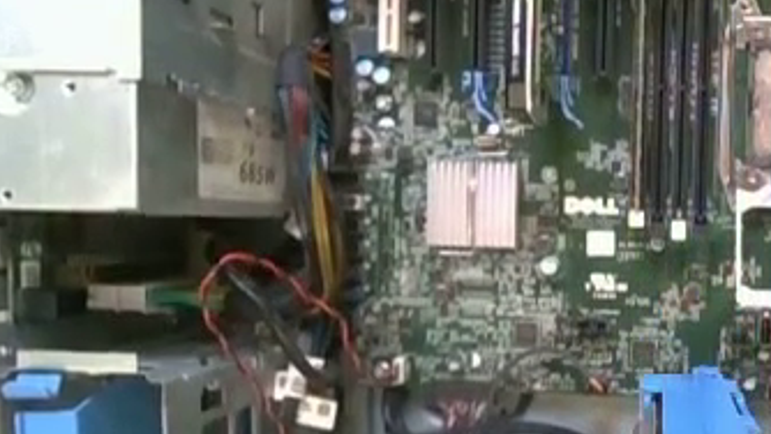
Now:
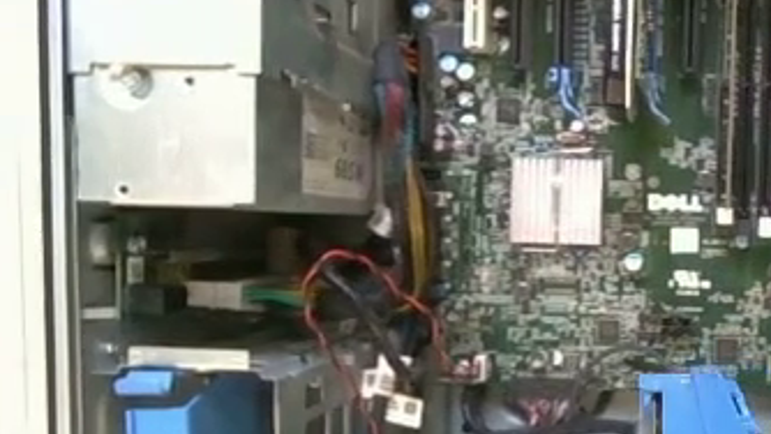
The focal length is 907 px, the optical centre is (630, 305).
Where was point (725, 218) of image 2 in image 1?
[637, 221]
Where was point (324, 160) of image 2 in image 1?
[226, 164]
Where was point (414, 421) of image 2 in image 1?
[327, 423]
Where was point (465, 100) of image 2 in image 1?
[382, 103]
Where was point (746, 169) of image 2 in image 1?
[661, 172]
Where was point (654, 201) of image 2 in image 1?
[570, 205]
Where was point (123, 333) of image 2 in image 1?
[18, 336]
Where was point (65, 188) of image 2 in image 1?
out of view
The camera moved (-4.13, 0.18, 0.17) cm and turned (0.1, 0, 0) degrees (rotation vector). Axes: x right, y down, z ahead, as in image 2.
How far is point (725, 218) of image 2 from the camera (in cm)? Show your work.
In image 1: (637, 221)
Lens distortion: small
Corrected for the turn = (637, 221) rotated by (-0.1, 0, 0) degrees = (637, 223)
Disparity in x = 637 - 725 = -88 px
Pixels from centre = 637 - 630 = 7 px
Depth = (focal length * move right - pixels from centre * move ahead) / disparity = (907 * (-4.13) - 7 * 0.17) / (-88) = (-3745.91 - 1.19) / (-88) = -3747.1 / (-88) = 42.6 cm
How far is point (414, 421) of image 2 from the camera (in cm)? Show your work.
In image 1: (327, 423)
Lens distortion: small
Corrected for the turn = (327, 423) rotated by (-0.1, 0, 0) degrees = (327, 425)
Disparity in x = 327 - 414 = -87 px
Pixels from centre = 327 - 630 = -303 px
Depth = (focal length * move right - pixels from centre * move ahead) / disparity = (907 * (-4.13) - (-303) * 0.17) / (-87) = (-3745.91 - (-51.51)) / (-87) = -3694.4 / (-87) = 42.5 cm
